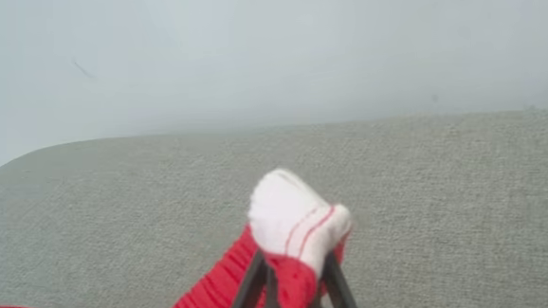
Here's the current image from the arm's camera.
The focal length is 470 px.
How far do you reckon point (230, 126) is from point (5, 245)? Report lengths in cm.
28.6 cm
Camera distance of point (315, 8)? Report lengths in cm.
44.2 cm
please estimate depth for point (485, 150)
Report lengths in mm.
258 mm
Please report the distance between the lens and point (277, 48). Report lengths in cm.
48.4 cm
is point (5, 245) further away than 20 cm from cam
yes
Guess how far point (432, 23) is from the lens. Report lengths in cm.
40.5 cm
